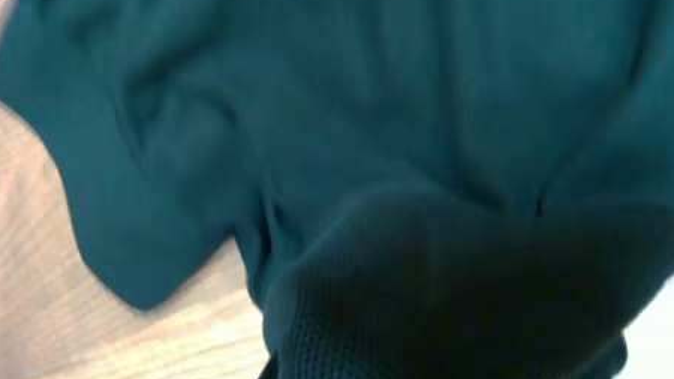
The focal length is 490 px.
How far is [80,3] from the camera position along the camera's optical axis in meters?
0.246

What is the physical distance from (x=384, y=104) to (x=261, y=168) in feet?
0.194

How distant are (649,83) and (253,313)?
18.0 cm

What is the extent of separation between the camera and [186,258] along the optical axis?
22.9 cm

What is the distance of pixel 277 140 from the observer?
8.34 inches

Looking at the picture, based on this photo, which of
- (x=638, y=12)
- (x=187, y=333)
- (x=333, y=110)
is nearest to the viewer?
(x=638, y=12)

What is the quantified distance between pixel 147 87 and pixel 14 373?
0.192 m

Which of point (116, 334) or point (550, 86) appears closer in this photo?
point (550, 86)

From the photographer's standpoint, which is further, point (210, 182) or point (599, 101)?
point (210, 182)

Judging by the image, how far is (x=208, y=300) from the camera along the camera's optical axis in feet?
0.768

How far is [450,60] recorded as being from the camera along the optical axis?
19.5 cm

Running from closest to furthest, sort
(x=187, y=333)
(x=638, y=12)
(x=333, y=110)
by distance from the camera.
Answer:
(x=638, y=12), (x=333, y=110), (x=187, y=333)

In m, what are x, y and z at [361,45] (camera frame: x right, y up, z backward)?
(0.010, 0.061, -0.208)

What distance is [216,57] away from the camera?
22.7 cm

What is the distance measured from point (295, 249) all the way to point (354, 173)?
0.135ft

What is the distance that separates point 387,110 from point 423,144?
2.1 centimetres

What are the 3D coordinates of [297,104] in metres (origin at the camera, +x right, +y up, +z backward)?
(-0.018, 0.037, -0.214)

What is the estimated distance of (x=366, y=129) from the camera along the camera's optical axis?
0.206 metres

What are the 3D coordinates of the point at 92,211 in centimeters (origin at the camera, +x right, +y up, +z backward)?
(-12.7, -1.2, -24.5)

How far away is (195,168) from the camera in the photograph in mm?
221

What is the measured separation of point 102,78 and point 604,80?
0.227 m

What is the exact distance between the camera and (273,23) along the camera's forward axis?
22.1cm

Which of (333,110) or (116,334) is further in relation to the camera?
(116,334)
